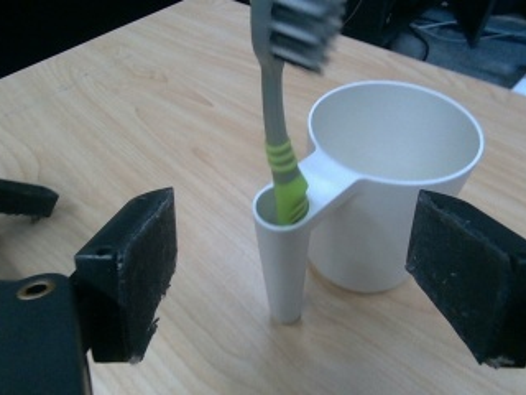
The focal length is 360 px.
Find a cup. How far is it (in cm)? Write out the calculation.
Pixel: (396, 137)
Opposite edges: (280, 320), (423, 87)
Span in pixels = √((423 − 280)² + (320 − 87)²) = 273 px
Actual span ≈ 14.5 cm
Depth = focal length × actual span ÷ span in pixels = 360 × 14.5 ÷ 273 = 19.1 cm
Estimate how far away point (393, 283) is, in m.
0.21
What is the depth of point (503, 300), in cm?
6.9
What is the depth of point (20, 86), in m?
0.39
